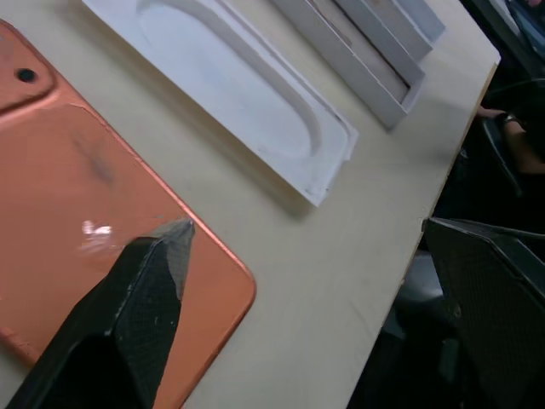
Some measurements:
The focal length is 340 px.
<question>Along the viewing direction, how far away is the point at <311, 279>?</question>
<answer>167 mm</answer>
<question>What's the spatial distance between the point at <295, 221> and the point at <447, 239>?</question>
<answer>93 mm</answer>
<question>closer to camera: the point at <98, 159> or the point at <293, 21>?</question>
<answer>the point at <98, 159></answer>
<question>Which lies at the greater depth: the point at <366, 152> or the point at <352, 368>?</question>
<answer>the point at <366, 152></answer>
